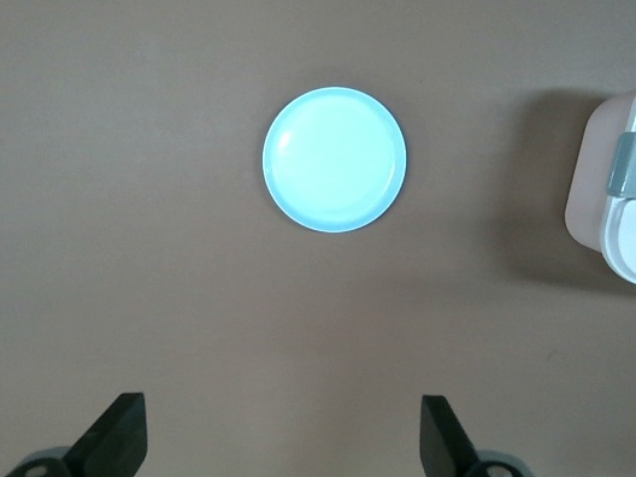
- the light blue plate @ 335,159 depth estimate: 617 mm
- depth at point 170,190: 635 mm
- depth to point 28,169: 632 mm
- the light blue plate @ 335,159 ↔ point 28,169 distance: 421 mm
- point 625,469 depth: 692 mm
